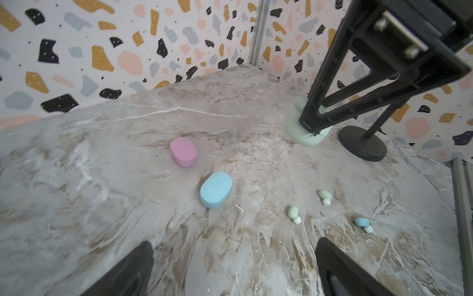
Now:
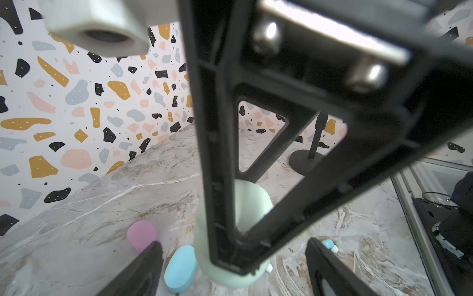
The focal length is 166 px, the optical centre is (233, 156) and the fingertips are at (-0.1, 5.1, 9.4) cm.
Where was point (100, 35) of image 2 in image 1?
out of view
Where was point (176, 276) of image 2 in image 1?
[211, 193]
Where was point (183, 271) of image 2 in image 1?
[218, 192]
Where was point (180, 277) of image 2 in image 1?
[215, 195]
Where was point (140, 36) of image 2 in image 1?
out of view
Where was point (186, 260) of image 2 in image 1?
[222, 183]
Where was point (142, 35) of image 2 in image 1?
out of view
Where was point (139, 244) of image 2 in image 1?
[180, 156]
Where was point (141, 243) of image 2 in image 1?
[182, 156]
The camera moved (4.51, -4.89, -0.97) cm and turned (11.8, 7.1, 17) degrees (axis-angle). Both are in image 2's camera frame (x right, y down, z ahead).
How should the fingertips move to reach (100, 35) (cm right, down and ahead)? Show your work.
Match in image 1: out of view, so can't triangulate
Depth ~ 7.7 cm
Right of the camera ~ -6.2 cm
Down from the camera ~ -5.3 cm
From the fingertips = (right, down, depth) - fingertips = (-6.2, -5.3, 7.7) - (-0.1, 5.1, 9.4) = (-6.1, -10.4, -1.7) cm
Between the fingers? no
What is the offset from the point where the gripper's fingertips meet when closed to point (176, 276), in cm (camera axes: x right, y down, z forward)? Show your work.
Match in image 1: (211, 193)
Lens distortion: small, but non-square pixels can throw off triangulation
Depth ~ 24.5 cm
Right of the camera ~ -8.5 cm
Down from the camera ~ 16.6 cm
From the fingertips = (right, down, depth) - fingertips = (-8.5, 16.6, 24.5) - (-0.1, 5.1, 9.4) = (-8.4, 11.5, 15.1) cm
Between the fingers? no
